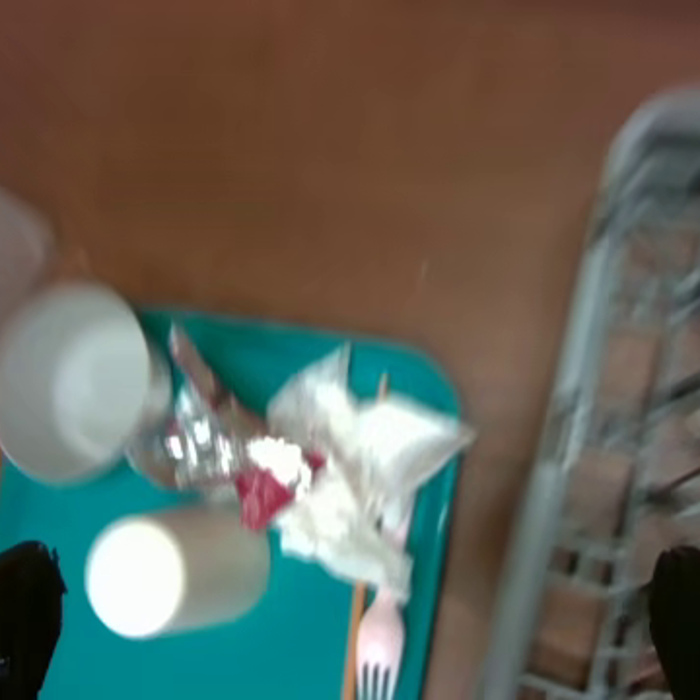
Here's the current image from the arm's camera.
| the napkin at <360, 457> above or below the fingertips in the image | above |
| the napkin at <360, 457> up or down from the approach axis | down |
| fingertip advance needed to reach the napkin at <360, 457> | 21.6 centimeters |
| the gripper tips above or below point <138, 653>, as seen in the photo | above |
